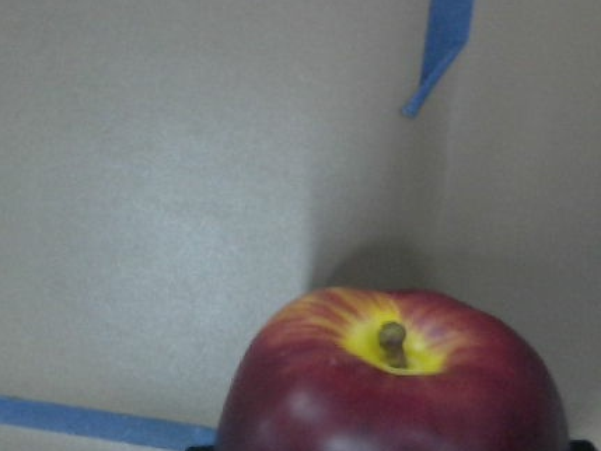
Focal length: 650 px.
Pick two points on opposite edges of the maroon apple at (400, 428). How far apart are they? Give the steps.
Physical span ≈ 7.0 cm
Opposite edges: (219, 426), (566, 431)
Apparent span = √((566 − 219)² + (431 − 426)²) = 347 px
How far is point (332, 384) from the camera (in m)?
0.12
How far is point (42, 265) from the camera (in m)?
0.18
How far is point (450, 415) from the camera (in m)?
0.12
